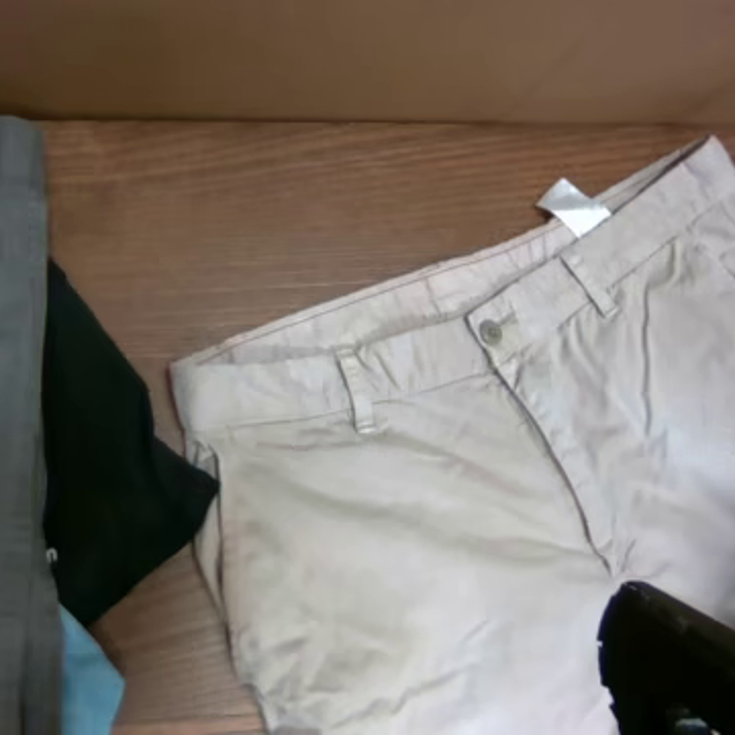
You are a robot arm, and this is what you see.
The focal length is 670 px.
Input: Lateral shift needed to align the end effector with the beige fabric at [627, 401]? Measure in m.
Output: right by 0.235 meters
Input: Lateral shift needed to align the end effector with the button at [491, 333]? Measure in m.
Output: right by 0.137 meters
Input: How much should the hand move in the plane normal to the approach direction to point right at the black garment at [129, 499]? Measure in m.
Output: left by 0.097 meters, down by 0.171 meters
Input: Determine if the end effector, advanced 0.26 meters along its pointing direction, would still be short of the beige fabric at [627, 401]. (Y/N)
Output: Y
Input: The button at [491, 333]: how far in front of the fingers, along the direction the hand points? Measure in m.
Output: 0.354 meters
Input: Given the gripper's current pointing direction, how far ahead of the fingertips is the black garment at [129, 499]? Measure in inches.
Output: 9.8 inches
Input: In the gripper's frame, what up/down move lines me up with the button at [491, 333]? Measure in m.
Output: down by 0.108 meters
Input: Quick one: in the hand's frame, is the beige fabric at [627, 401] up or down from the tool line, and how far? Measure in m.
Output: down by 0.152 meters
